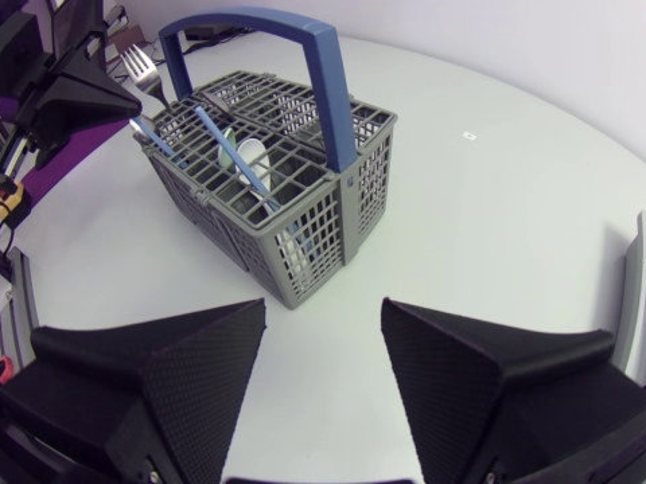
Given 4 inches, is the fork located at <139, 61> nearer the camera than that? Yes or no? No
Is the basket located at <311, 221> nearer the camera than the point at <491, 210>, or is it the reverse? The basket located at <311, 221>
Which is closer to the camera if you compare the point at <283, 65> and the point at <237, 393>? The point at <237, 393>
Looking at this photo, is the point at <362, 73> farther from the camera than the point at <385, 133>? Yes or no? Yes
